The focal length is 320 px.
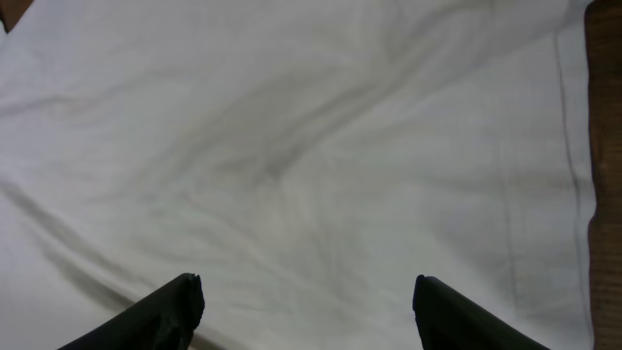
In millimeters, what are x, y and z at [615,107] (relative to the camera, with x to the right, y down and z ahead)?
(124, -27, 126)

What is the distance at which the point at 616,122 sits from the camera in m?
0.126

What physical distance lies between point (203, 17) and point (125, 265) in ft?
0.647

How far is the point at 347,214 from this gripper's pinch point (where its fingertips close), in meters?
0.083

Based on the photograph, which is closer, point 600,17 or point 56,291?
point 600,17

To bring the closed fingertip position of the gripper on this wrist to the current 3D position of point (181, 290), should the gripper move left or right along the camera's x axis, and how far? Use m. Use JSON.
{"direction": "left", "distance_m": 0.032}

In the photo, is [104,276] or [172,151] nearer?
[172,151]

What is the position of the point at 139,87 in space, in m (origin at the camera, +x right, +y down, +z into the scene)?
(-0.123, -0.063, 0.228)

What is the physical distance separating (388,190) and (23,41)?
0.341m

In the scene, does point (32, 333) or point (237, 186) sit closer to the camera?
point (237, 186)

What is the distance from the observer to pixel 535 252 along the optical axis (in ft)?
0.461

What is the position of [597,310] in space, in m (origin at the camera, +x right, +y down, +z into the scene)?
(0.124, 0.058, 0.134)

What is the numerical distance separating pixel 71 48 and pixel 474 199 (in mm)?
313

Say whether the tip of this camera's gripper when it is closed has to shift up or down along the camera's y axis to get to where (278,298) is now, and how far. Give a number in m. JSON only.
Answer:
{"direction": "down", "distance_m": 0.043}

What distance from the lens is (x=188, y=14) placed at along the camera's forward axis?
8.08 inches

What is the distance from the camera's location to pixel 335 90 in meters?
0.171

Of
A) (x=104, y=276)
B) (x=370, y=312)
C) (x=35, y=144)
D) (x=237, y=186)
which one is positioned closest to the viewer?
(x=370, y=312)

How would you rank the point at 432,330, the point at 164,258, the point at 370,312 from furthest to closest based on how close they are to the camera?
the point at 164,258 > the point at 370,312 > the point at 432,330

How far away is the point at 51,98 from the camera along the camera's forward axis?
0.884 ft

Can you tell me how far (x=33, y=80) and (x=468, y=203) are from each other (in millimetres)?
358

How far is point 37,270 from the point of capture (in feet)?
0.990

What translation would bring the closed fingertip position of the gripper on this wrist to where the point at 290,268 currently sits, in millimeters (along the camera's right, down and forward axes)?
(-11, 23, 97)

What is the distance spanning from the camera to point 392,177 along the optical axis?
0.535 ft

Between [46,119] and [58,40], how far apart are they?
0.069 meters

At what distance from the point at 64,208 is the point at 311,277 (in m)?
0.237

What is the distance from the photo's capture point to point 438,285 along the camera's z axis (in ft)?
0.270

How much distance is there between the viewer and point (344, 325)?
0.180 m
